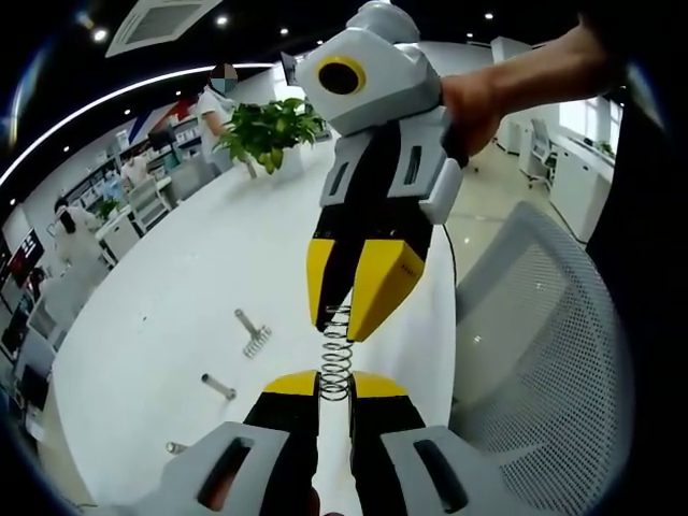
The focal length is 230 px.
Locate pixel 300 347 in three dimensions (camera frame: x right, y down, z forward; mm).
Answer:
(-49, 103, 280)

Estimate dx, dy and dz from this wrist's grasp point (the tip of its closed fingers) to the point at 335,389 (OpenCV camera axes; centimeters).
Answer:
(-0.5, 0.6, -0.6)

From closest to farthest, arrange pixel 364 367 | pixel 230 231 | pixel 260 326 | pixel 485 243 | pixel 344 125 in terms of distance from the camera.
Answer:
pixel 344 125, pixel 364 367, pixel 260 326, pixel 230 231, pixel 485 243

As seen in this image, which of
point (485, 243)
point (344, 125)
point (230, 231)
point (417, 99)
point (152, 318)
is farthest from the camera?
point (485, 243)

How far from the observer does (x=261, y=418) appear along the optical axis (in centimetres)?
6.1

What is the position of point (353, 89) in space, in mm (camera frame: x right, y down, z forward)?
(8, -99, 97)

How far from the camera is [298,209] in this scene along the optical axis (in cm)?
57.4

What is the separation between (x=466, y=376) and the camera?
232 millimetres

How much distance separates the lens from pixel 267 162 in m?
0.664

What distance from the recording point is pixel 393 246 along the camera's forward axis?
0.298 feet

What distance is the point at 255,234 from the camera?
517 mm

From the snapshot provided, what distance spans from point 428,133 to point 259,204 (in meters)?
0.642

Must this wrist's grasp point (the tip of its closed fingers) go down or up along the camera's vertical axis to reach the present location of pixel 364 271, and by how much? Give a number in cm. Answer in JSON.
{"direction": "up", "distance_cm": 5.7}

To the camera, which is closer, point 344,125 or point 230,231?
point 344,125

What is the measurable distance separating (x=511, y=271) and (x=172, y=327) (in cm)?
54.9

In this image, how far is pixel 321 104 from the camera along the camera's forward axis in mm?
115

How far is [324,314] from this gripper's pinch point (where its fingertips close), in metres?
0.037

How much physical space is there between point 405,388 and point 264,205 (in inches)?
23.89

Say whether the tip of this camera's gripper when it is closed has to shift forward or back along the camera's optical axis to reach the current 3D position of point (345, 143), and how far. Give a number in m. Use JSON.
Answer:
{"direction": "forward", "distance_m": 0.025}

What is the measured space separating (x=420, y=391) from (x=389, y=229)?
20.2 centimetres

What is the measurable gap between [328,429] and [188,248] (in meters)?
0.594

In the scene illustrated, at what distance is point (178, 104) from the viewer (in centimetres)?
345.5

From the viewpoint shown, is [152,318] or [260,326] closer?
[260,326]

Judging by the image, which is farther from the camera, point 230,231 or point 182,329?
point 230,231

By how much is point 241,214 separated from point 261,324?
440mm

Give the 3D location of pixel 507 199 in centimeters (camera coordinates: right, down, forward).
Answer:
(191.4, -78.1, 195.0)

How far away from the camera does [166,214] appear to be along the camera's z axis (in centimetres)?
229.1
